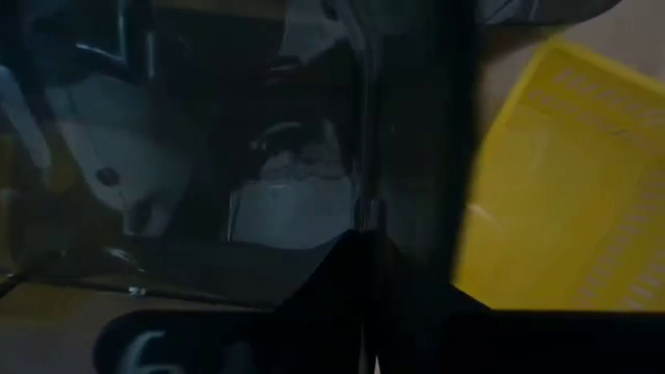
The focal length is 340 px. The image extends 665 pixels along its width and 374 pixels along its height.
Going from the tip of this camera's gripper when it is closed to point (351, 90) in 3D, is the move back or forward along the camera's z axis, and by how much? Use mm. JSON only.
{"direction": "forward", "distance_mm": 89}

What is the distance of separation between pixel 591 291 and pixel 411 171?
0.440 ft

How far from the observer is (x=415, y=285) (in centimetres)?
6.9

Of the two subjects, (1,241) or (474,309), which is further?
(1,241)

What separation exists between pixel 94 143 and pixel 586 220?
0.313 meters

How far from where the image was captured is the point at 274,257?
0.220m

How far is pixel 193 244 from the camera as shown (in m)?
0.223

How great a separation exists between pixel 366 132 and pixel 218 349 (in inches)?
7.02

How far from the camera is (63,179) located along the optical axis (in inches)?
8.41

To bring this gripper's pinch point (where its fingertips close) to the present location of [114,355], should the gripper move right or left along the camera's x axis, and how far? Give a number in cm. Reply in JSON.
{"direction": "left", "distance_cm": 3.3}

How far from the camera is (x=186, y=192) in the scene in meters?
0.216

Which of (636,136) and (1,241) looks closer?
(636,136)

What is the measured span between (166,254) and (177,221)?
0.024 metres

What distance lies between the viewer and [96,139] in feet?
0.684

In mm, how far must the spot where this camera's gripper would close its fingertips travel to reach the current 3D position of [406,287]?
42

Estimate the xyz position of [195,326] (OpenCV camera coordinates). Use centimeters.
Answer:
(-1.4, 1.4, 3.4)

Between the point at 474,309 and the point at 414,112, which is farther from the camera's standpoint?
the point at 414,112

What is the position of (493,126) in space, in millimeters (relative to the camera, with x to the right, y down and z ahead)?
(97, -39, 205)

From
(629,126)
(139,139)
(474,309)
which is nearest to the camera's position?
(474,309)

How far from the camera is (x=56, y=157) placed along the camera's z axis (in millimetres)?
210

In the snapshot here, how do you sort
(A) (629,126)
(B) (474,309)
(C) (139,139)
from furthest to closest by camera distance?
(C) (139,139)
(A) (629,126)
(B) (474,309)

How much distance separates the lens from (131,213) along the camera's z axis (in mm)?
220

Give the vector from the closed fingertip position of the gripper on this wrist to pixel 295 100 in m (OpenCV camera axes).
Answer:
(-0.034, -0.073, 0.090)

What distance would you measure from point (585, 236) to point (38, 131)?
0.346 metres

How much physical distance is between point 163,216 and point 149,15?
0.402 ft

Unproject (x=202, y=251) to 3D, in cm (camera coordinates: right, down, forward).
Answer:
(-8.8, 4.1, 22.3)

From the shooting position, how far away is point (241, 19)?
19.4 cm
